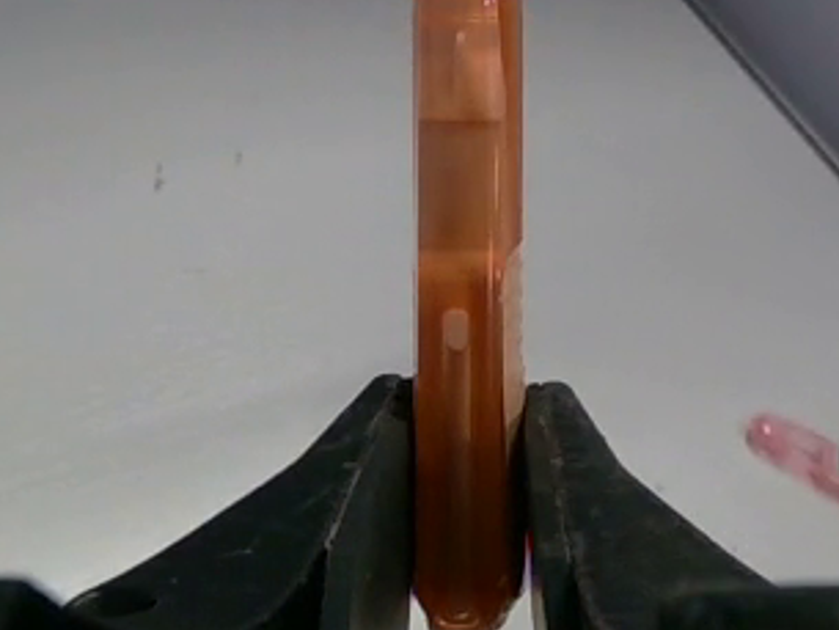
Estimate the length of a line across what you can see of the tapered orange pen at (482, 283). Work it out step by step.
Actual span ≈ 1.2 cm
Edges: (416, 283), (521, 283)
Apparent span = 521 - 416 = 105 px
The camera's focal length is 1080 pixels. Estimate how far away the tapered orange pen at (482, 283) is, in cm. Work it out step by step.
Distance from the camera = focal length · actual span / apparent span = 1080 · 1.2 / 105 = 12.3 cm
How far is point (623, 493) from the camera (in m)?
0.100
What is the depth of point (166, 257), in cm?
46.1
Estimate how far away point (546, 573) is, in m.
0.081
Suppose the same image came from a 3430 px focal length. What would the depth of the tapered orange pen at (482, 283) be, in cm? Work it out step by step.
Distance from the camera = focal length · actual span / apparent span = 3430 · 1.2 / 105 = 39.2 cm
